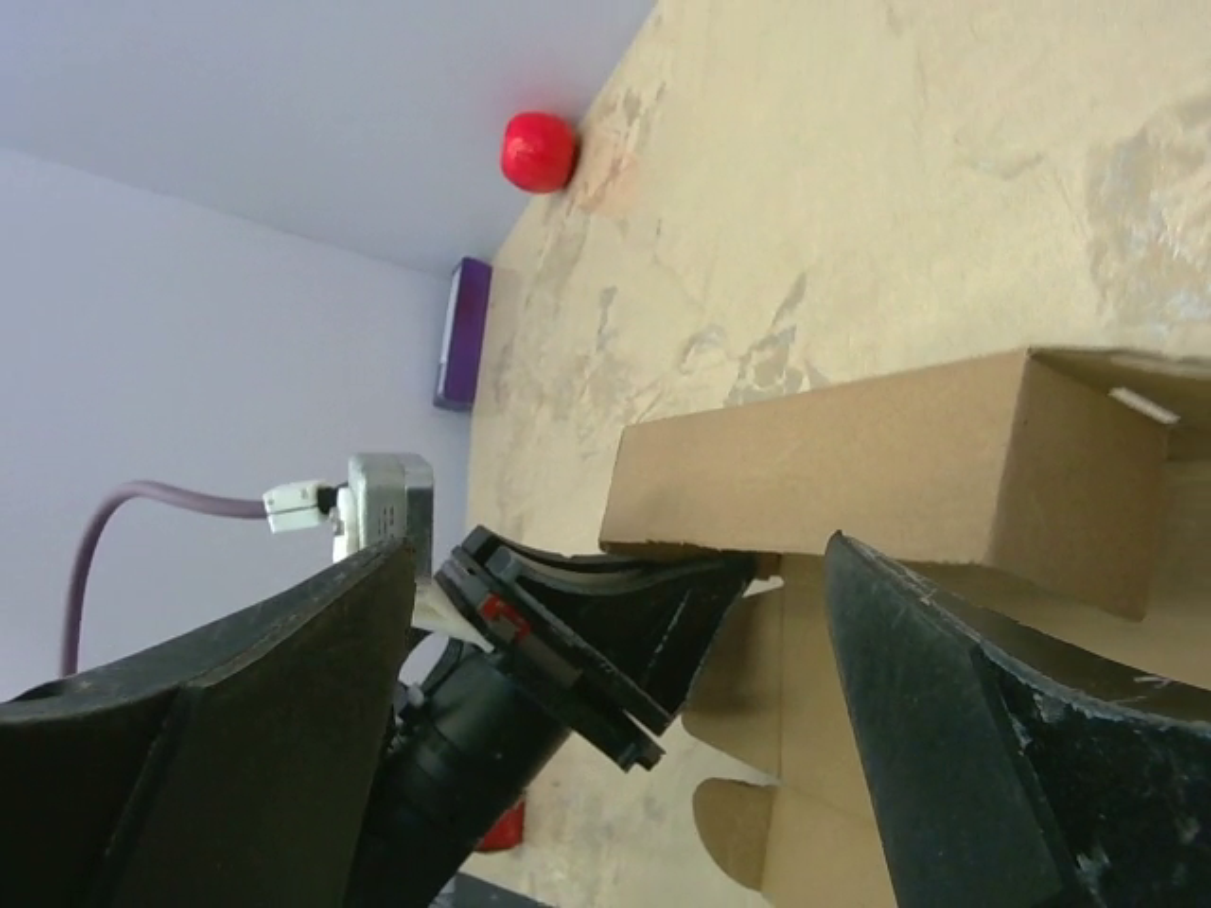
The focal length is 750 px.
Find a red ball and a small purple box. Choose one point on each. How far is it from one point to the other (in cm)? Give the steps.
Red ball: at (540, 142), depth ≈ 70.5 cm
Small purple box: at (473, 275), depth ≈ 93.6 cm
Offset in the image plane ≈ 12.7 cm
Depth offset = 93.6 - 70.5 = 23.1 cm
Distance = √(offset in the image plane² + depth offset²) = √(12.7² + 23.1²) = 26.4 cm
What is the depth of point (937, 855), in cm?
9.5
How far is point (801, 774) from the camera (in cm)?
33.7
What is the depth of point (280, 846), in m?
0.093
